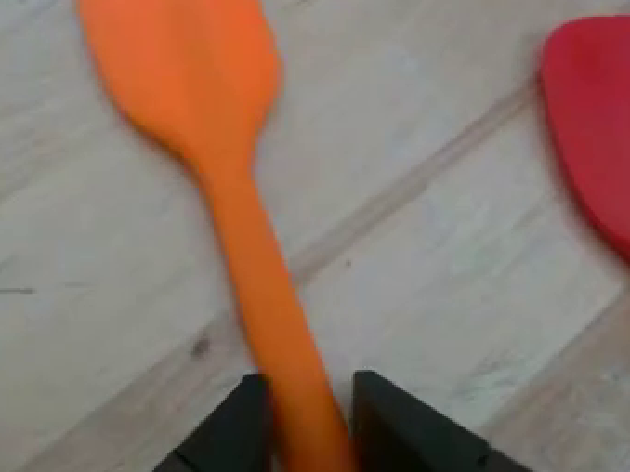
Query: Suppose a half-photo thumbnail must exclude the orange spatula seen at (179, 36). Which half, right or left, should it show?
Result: right
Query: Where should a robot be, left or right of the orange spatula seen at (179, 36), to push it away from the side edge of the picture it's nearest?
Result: left
